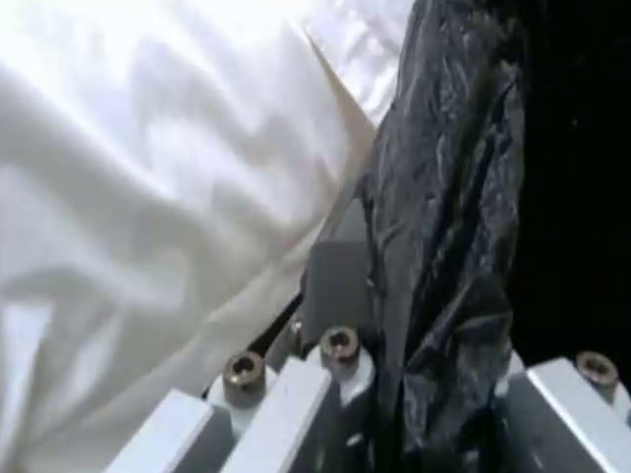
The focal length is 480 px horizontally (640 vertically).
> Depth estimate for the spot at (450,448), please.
Its depth is about 3.6 inches.
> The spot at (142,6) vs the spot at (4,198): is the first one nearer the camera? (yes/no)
no
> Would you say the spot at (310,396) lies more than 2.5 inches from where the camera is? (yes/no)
yes
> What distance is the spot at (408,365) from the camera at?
It's roughly 3.8 inches from the lens.
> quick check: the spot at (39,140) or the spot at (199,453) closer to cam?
The spot at (199,453) is in front.
